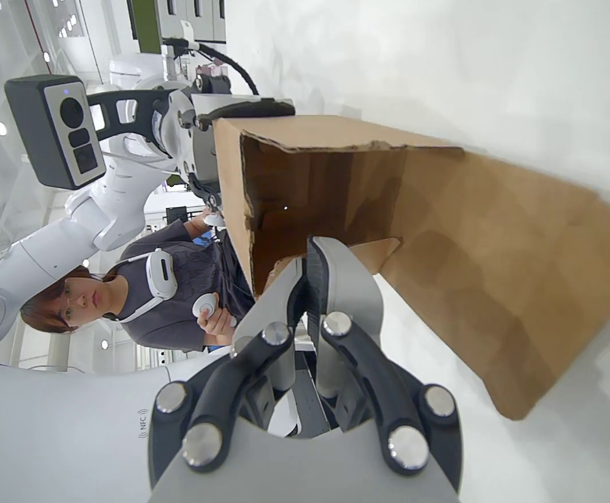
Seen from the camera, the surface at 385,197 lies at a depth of 16 cm.
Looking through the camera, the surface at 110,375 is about 44 cm away.
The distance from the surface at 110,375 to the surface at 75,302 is 48 cm.
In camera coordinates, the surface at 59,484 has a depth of 31 cm.
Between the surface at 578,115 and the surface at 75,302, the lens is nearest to the surface at 578,115.
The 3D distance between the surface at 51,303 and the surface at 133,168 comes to 66 cm.
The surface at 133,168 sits 36 cm from the camera.
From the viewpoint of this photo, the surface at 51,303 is 74 cm away.
